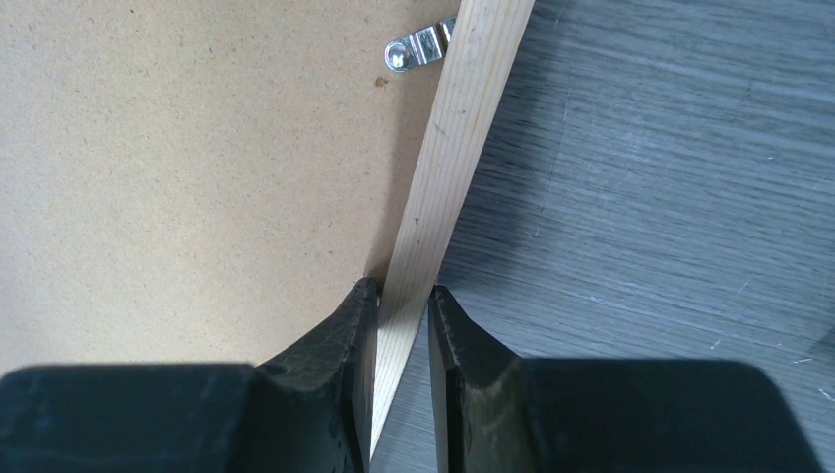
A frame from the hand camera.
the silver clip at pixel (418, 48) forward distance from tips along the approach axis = 25 mm
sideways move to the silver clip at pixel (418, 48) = Right: 5 mm
